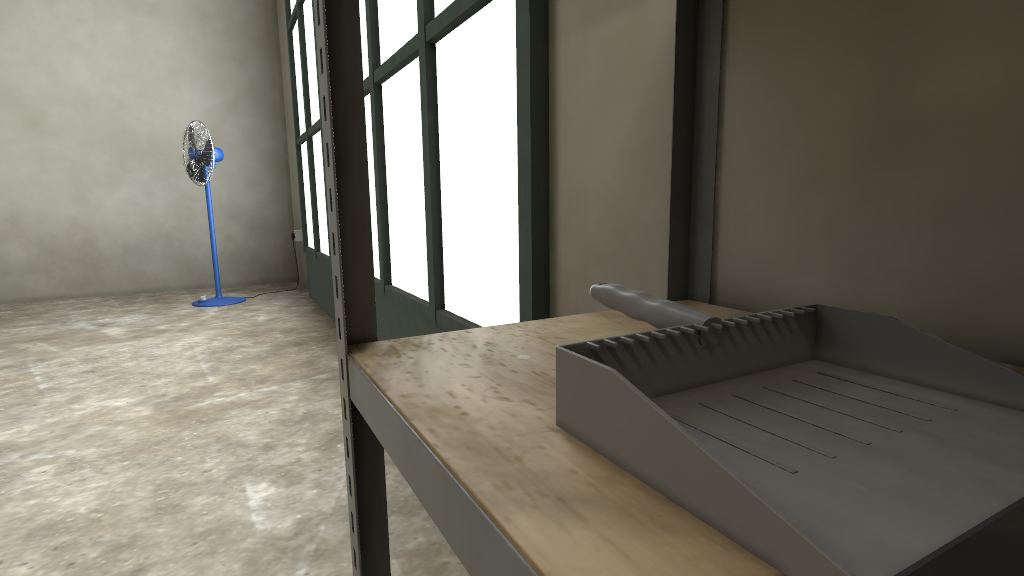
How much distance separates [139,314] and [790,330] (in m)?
3.844

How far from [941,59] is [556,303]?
659 mm

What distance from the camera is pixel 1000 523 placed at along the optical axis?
20.4cm

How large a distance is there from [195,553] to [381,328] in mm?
1113

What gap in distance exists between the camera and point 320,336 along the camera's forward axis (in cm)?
269.9

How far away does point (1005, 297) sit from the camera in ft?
1.386

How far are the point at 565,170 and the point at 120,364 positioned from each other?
2255 millimetres

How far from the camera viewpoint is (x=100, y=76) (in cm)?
383.7

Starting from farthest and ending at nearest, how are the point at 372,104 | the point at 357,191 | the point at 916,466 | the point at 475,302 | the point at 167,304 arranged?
the point at 167,304, the point at 372,104, the point at 475,302, the point at 357,191, the point at 916,466

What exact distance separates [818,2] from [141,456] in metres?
1.731

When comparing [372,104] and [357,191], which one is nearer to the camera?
[357,191]

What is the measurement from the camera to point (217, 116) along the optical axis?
13.797 feet

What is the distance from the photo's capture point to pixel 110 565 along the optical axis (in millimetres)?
996

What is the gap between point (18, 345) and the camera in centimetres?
261.0

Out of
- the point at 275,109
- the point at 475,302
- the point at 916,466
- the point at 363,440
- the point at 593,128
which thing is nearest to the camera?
the point at 916,466

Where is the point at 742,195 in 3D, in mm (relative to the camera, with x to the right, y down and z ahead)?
(268, -108, 627)

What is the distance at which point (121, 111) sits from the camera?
154.31 inches

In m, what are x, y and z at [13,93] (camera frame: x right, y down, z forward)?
(-3.365, -1.313, 3.633)

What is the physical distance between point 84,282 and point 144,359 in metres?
2.258

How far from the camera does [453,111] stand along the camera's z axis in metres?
1.327

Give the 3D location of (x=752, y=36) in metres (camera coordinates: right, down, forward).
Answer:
(0.267, -0.279, 0.597)

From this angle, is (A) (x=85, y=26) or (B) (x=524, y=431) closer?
(B) (x=524, y=431)

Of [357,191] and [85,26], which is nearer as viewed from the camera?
[357,191]
